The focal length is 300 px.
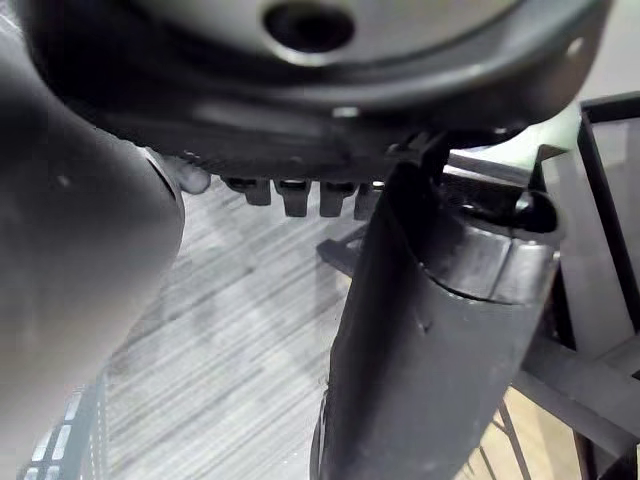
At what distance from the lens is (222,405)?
740mm

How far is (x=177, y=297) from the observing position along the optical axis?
636 millimetres

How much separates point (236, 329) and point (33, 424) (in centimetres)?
63.0

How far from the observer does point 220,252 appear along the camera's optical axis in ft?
2.093

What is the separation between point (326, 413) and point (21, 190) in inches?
3.76

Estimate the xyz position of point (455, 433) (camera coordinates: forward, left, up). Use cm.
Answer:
(5.5, -2.3, -3.2)

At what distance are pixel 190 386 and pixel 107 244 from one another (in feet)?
2.349

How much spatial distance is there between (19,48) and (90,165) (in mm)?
35

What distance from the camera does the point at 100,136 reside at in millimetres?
103

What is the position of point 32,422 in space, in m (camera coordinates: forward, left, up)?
(0.090, 0.092, -0.050)

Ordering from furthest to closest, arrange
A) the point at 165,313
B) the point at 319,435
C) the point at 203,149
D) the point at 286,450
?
the point at 286,450 → the point at 165,313 → the point at 319,435 → the point at 203,149

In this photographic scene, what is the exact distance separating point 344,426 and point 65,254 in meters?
0.091

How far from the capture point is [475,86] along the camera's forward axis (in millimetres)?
42

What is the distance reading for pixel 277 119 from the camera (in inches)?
1.93

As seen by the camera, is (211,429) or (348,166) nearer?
(348,166)

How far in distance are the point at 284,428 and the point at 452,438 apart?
2.940 ft

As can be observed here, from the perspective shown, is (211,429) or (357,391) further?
(211,429)

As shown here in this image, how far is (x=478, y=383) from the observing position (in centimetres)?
5.1

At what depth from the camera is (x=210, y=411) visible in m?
0.734

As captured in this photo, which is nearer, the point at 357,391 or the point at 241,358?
the point at 357,391

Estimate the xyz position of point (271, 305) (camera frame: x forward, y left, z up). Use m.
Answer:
(0.707, 0.143, -0.111)

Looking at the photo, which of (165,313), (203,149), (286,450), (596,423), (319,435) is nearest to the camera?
(203,149)

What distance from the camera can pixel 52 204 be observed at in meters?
0.082
